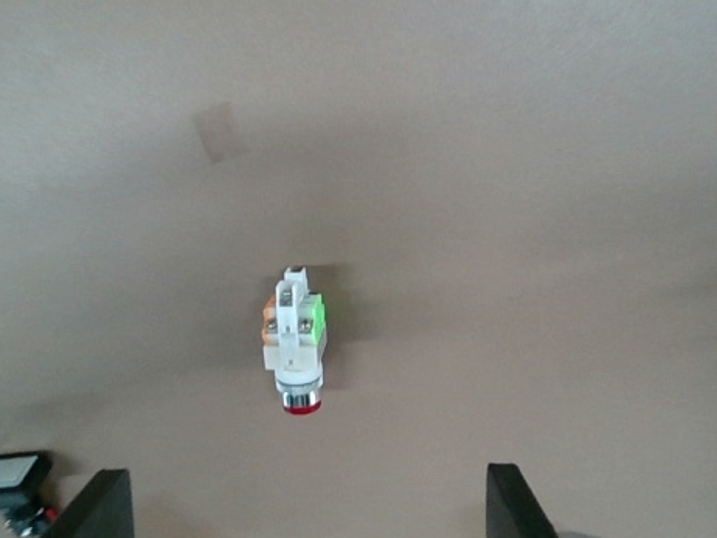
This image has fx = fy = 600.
From where this photo was taken, how far away is pixel (647,106)? A rough figure will do.

30 cm

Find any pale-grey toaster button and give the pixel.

Pale-grey toaster button not visible

I need the actual distance from pixel (696,442) to pixel (696,501), not the on-screen one. A rough figure will do.

4 cm

